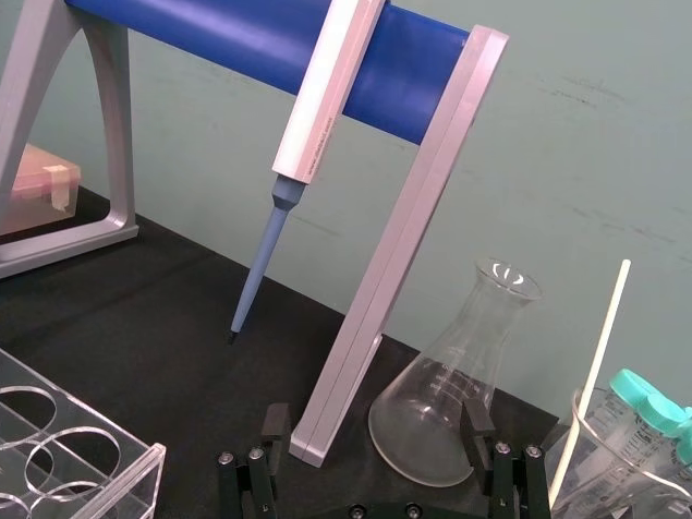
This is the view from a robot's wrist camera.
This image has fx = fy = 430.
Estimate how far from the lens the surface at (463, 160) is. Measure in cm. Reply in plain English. About 60.5 cm.
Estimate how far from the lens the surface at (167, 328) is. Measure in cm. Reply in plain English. About 34.4 cm.
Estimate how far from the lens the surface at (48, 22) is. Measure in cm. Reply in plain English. About 28.3 cm.
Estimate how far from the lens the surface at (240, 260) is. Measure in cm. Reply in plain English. About 79.6 cm.
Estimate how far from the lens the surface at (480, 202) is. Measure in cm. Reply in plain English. About 61.4 cm.
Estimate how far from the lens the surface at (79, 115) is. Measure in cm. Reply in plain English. About 82.7 cm.
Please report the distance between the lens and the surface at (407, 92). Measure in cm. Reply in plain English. I'd estimate 24.4 cm.
